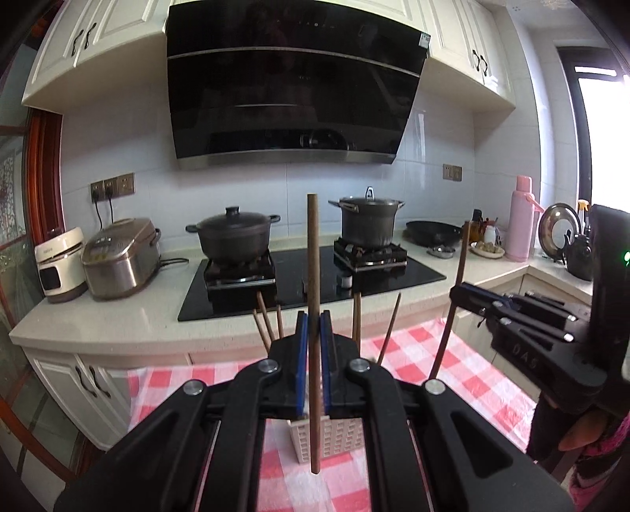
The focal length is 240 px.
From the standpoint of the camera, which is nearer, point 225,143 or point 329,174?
point 225,143

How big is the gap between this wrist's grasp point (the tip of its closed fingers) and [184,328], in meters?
0.479

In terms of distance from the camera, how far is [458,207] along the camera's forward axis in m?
1.295

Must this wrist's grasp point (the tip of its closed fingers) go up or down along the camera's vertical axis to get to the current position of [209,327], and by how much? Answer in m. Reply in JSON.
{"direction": "down", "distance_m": 0.119}

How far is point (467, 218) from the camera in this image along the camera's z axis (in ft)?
4.414

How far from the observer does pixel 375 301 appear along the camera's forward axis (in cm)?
60.3

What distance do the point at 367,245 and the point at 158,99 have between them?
1.048m

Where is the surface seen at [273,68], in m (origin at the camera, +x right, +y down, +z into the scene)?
(-0.127, -0.605, 0.591)

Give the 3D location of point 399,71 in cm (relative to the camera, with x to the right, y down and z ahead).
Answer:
(31.8, -69.4, 65.8)

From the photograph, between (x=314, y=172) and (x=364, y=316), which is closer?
(x=364, y=316)

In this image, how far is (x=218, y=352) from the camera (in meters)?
0.496

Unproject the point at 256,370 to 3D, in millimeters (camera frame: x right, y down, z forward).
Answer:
(-20, 39, 77)

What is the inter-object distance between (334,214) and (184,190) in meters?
0.670

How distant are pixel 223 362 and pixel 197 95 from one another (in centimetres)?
79.1

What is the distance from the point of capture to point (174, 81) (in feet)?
1.693

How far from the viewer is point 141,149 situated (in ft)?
2.473

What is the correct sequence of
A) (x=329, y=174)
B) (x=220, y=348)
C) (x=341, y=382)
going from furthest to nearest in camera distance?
(x=329, y=174) > (x=220, y=348) > (x=341, y=382)

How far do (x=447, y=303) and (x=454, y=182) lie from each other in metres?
0.955

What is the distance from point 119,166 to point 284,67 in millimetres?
788

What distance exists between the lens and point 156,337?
0.443 m

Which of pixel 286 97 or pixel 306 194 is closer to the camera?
pixel 286 97

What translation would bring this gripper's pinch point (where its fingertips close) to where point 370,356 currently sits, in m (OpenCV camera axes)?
(0.132, 0.191, 0.393)

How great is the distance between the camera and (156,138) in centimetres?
76.3

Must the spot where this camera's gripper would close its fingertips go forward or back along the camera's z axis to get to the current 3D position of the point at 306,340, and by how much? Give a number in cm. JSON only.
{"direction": "back", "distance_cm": 2.9}

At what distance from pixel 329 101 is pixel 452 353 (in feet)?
2.860

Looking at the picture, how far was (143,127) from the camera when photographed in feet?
2.373

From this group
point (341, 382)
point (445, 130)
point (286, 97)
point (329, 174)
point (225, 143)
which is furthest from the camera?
point (445, 130)
